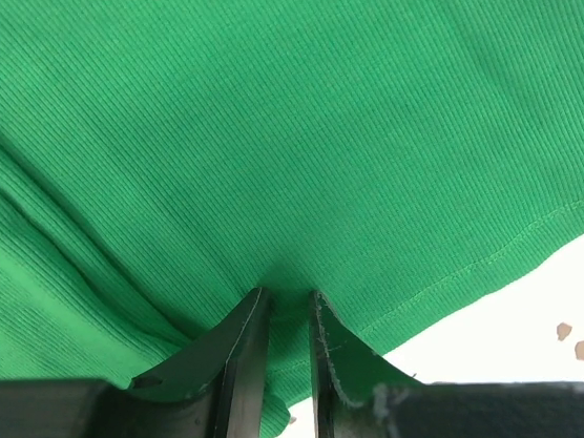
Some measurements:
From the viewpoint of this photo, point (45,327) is 5.7 in away.
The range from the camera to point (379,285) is 6.0 in.
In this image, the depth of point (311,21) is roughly 4.6 in.
